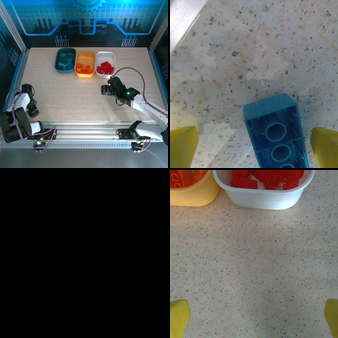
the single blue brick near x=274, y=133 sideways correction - Right by 13 mm
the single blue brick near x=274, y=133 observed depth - 84 mm
